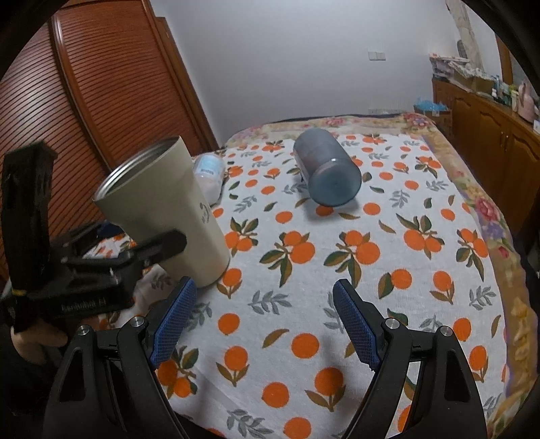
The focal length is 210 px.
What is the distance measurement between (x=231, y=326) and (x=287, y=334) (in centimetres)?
5.0

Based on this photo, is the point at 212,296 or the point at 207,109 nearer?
the point at 212,296

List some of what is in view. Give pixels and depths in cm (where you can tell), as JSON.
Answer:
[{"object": "beige tumbler", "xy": [169, 209], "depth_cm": 13.5}, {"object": "clear plastic container", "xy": [211, 176]}, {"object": "blue-grey plastic cup", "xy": [327, 172], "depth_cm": 20.1}, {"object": "orange-print tablecloth", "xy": [315, 298], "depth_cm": 16.3}]

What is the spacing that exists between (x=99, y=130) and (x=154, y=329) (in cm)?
99.4

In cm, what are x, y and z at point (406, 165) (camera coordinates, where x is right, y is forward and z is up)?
(21.4, 25.2, 8.8)

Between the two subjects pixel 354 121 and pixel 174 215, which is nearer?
pixel 174 215

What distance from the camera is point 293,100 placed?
1.861 meters

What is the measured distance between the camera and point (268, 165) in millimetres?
354

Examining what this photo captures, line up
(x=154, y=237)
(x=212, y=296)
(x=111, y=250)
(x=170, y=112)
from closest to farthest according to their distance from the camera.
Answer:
(x=154, y=237), (x=212, y=296), (x=111, y=250), (x=170, y=112)

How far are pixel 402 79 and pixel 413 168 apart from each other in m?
2.054

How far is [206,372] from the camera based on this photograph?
13.5cm

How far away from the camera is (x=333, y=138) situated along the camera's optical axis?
9.43 inches

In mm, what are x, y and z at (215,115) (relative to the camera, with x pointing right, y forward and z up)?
(-584, 2180, 1283)

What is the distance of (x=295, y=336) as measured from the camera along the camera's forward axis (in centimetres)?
14.4

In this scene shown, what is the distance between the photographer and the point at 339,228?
21.1 cm

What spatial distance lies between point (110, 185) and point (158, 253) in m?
0.095

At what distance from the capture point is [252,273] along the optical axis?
0.659 ft

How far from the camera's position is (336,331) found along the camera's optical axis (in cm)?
13.7
